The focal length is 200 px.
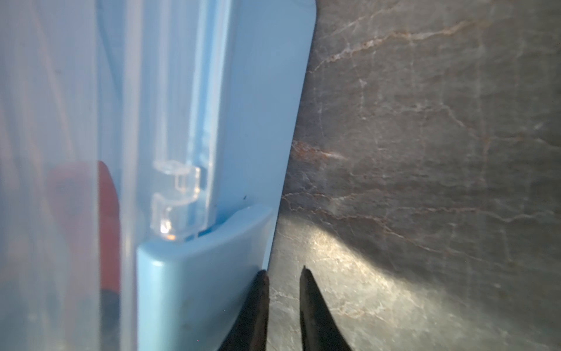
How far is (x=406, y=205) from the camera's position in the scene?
9.5cm

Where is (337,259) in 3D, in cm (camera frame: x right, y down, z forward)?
(3.3, 4.8, 11.5)

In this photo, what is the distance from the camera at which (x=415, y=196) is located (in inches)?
3.66

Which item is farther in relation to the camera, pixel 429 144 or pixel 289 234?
pixel 289 234

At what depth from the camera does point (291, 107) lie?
0.108 meters

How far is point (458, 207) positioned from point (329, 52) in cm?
9.1

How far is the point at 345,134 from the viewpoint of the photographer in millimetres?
105

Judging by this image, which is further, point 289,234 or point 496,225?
point 289,234

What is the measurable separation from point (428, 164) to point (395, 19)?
63 mm

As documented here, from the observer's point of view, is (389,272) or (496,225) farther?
(389,272)

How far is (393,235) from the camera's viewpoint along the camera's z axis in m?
0.099

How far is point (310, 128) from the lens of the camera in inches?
4.45

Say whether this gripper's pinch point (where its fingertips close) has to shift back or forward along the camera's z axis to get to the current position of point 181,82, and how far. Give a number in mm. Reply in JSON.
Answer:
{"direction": "back", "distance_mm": 34}

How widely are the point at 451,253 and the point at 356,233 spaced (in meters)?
0.040

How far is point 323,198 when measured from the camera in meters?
0.115

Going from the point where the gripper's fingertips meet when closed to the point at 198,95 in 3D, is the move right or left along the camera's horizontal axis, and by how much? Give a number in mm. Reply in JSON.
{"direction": "left", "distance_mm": 26}

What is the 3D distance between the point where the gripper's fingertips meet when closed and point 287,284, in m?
0.045

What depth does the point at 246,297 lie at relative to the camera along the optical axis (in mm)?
83

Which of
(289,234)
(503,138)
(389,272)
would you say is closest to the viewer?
(503,138)

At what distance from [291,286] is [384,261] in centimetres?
6.3

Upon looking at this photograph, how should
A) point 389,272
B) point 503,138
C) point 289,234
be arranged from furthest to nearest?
1. point 289,234
2. point 389,272
3. point 503,138

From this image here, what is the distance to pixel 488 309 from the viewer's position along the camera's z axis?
8.5 cm

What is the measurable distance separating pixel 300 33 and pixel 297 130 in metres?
0.045

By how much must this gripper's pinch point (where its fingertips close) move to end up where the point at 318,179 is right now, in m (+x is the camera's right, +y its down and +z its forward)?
(0.021, -0.046, 0.020)

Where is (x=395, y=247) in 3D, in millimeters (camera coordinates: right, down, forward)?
(58, 36, 100)

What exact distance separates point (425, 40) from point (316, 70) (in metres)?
0.049

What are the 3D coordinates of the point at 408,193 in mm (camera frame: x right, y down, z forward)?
(61, 10, 94)
